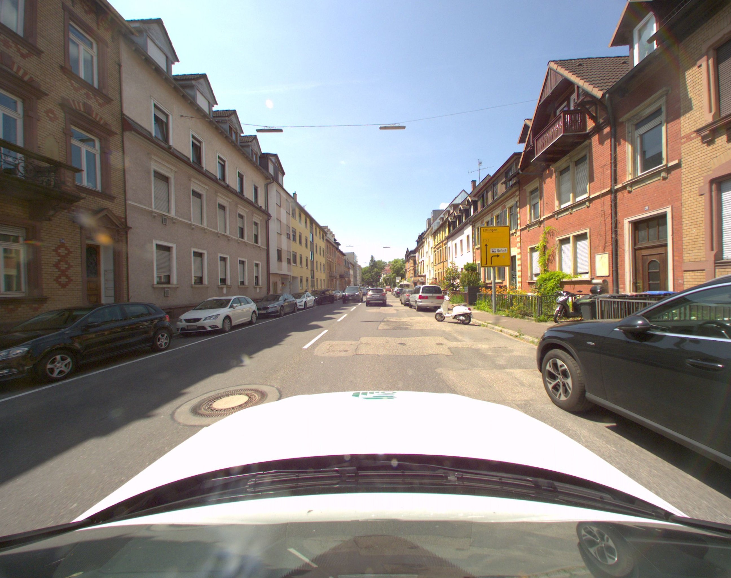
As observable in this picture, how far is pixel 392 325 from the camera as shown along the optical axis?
11368 mm

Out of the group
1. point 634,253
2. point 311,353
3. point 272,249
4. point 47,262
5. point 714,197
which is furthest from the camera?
point 272,249

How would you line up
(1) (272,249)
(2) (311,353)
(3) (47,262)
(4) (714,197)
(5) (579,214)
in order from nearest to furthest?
(2) (311,353), (4) (714,197), (3) (47,262), (5) (579,214), (1) (272,249)

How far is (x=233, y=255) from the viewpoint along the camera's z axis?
61.9 ft

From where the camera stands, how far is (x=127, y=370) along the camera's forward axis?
5925mm

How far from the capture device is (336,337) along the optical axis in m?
8.75

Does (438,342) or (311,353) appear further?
(438,342)

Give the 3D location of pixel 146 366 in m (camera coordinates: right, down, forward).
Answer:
(-4.98, 1.74, 6.09)

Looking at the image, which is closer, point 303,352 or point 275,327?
point 303,352

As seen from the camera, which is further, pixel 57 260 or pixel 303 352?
pixel 57 260

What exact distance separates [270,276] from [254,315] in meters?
12.2

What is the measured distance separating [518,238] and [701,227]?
10114 mm

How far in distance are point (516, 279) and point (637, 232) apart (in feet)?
29.2

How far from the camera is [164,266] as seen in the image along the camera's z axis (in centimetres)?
1300

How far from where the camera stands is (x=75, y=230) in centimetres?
908

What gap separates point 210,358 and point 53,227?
7.28 m

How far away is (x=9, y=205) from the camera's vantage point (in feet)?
24.6

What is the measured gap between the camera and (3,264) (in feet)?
24.7

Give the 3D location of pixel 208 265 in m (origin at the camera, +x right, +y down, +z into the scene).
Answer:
(-9.54, -1.26, 16.12)

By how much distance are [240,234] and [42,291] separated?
12550 millimetres

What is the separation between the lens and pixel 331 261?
56.5m

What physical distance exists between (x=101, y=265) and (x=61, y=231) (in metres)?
2.22

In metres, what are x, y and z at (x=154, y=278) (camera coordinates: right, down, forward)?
(-9.63, -0.39, 12.18)
